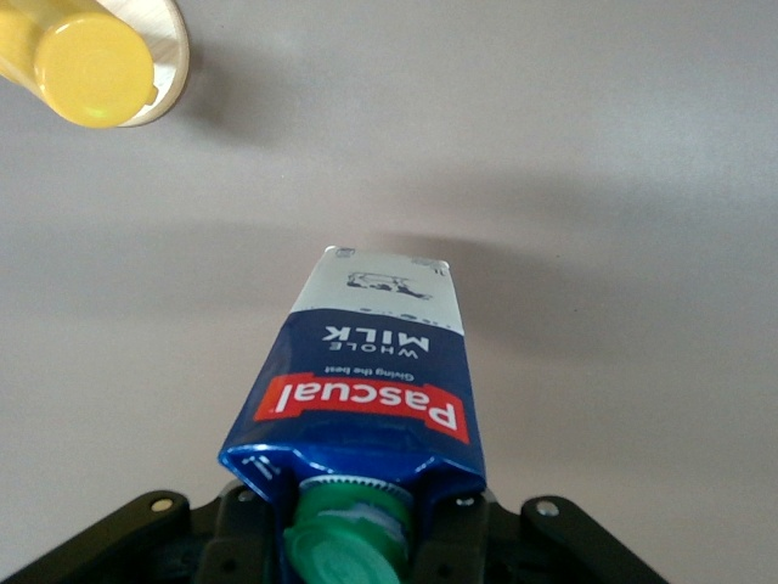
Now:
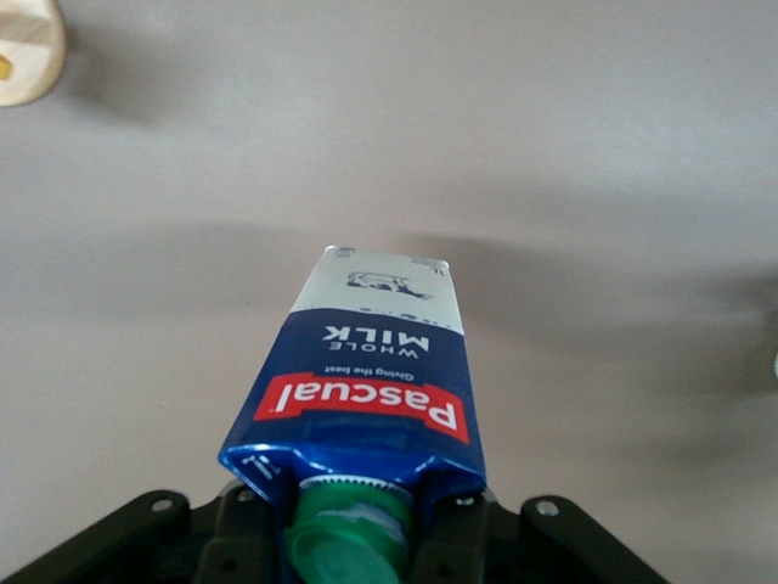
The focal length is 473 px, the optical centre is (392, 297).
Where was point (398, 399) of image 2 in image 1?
moved
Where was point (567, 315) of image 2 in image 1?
[686, 346]
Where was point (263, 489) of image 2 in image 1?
on the gripper
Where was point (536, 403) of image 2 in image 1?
[646, 436]
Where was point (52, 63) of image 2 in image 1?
[176, 83]
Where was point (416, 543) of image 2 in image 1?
on the gripper
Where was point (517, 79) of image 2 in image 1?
[655, 102]
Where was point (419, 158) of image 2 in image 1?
[546, 183]
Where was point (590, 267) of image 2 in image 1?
[715, 297]
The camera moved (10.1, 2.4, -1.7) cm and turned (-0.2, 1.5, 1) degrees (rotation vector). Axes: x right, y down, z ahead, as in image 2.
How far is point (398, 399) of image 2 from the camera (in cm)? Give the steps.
Same point in image 1: it moved, so can't triangulate
Depth ≈ 12.9 cm
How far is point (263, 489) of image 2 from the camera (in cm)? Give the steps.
Same point in image 1: it moves with the camera, so can't triangulate
Depth ≈ 11.7 cm
